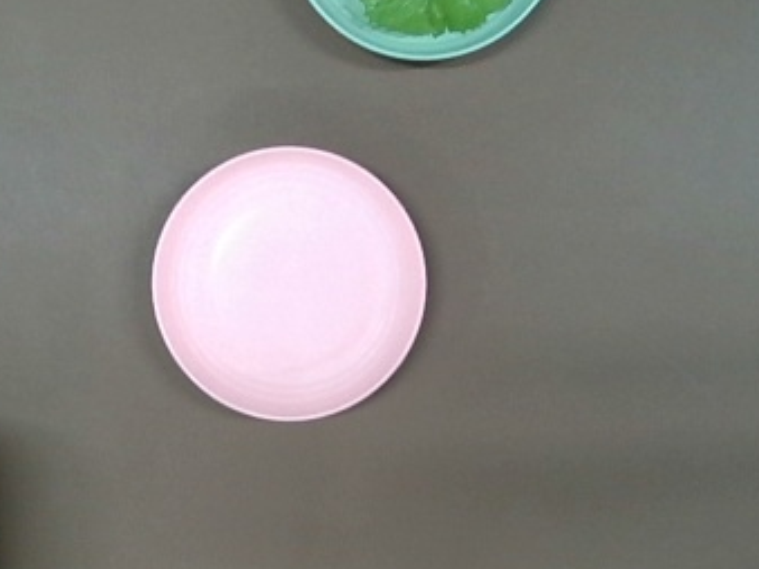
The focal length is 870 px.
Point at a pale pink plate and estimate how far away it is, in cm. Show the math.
Pixel: (292, 276)
Opposite edges: (193, 187), (386, 380)
Apparent size = √((386 - 193)² + (380 - 187)²) = 273 px
True size ≈ 20.2 cm
Distance from the camera = focal length · true size / apparent size = 870 · 20.2 / 273 = 64.4 cm
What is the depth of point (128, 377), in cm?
67.9
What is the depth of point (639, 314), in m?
0.66
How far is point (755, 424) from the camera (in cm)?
66.5
